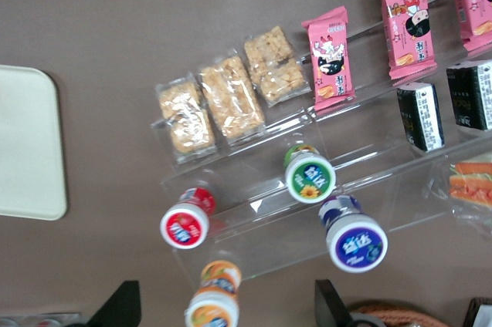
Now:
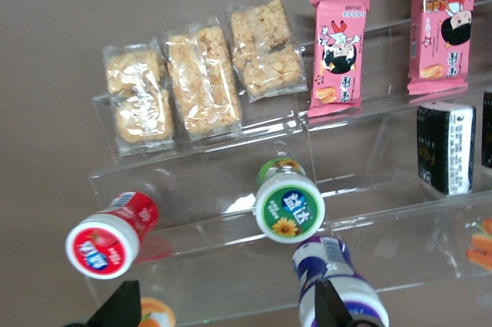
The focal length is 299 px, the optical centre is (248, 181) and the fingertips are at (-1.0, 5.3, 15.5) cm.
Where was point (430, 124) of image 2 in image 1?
[405, 101]
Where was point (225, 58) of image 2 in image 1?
[245, 78]
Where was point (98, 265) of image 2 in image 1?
[184, 239]
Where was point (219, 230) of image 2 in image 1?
[261, 206]
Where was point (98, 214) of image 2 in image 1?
[177, 204]
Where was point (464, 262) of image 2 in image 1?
[448, 199]
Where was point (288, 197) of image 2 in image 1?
[308, 170]
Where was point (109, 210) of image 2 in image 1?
[182, 201]
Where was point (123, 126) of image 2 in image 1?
[177, 141]
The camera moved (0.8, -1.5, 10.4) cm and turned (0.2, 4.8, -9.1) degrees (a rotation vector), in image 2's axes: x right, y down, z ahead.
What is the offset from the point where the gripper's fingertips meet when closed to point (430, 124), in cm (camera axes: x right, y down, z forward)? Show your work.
In image 1: (405, 101)
Lens distortion: small
With the camera's turn undone = (405, 101) rotated by (-0.2, -4.8, 9.1) degrees = (384, 128)
Disparity in x = 384 − 430 = -46 px
Pixels from centre = 384 − 248 = 136 px
Depth = (focal length × move right − pixels from centre × move ahead) ÷ disparity = (299 × 0.8 − 136 × 10.4) ÷ (-46) = (239.2 − 1414.4) ÷ (-46) = -1175.2 ÷ (-46) = 25.5 cm
Right of the camera ≈ 15.7 cm
Down from the camera ≈ -4.9 cm
From the fingertips = (right, down, depth) − fingertips = (15.7, -4.9, 25.5) − (-1.0, 5.3, 15.5) = (16.7, -10.2, 10.0) cm
If I closed now, would that point be between the fingertips? no
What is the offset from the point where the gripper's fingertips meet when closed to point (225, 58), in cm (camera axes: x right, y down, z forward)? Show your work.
In image 1: (245, 78)
Lens distortion: small
With the camera's turn undone = (245, 78) rotated by (-0.2, -4.8, 9.1) degrees = (236, 78)
Disparity in y = 78 − 58 = 20 px
Pixels from centre = 78 − 181 = -103 px
Depth = (focal length × move down − pixels from centre × move ahead) ÷ disparity = (299 × (-1.5) − (-103) × 10.4) ÷ 20 = (-448.5 − (-1071.2)) ÷ 20 = 622.7 ÷ 20 = 31.1 cm
Right of the camera = (x − centre x) × depth ÷ focal length = (225 − 248) × 31.1 ÷ 299 = -2.4 cm
Down from the camera = (y − centre y) × depth ÷ focal length = (58 − 181) × 31.1 ÷ 299 = -12.8 cm
From the fingertips = (right, down, depth) − fingertips = (-2.4, -12.8, 31.1) − (-1.0, 5.3, 15.5) = (-1.4, -18.1, 15.6) cm
If I closed now, would that point be between the fingertips? no
